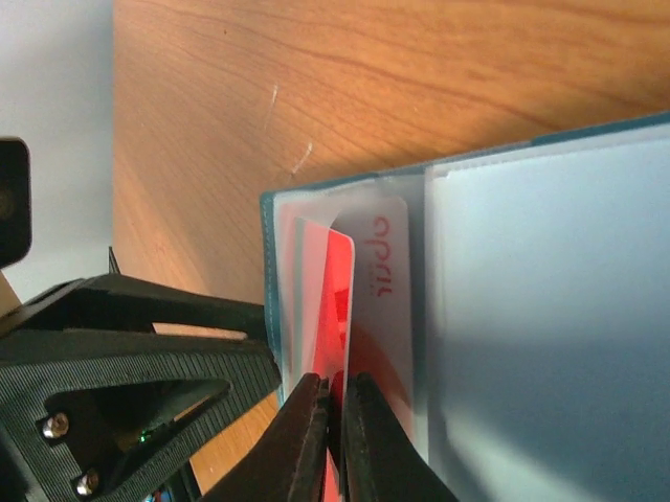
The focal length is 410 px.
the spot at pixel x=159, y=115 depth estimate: 28.5 centimeters
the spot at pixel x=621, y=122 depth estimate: 6.4 centimeters
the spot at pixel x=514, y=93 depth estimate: 7.8 centimeters
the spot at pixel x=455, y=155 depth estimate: 9.0 centimeters
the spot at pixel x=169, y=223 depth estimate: 28.8 centimeters
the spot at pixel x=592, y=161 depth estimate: 6.7 centimeters
